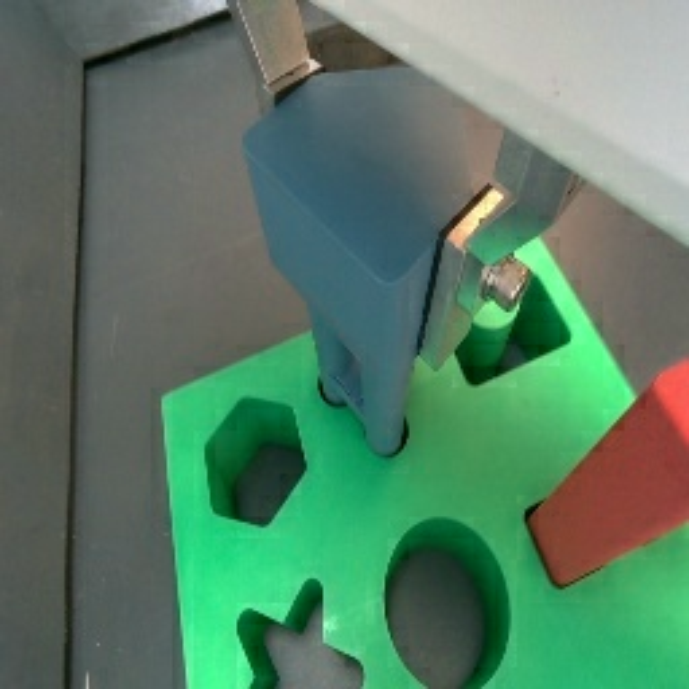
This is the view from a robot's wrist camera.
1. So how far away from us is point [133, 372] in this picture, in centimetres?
29.8
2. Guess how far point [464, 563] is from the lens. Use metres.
0.217
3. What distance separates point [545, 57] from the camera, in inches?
2.4
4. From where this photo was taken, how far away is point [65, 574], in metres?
0.246
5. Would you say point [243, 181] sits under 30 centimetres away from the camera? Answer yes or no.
no
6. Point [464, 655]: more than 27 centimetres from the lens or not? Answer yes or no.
no
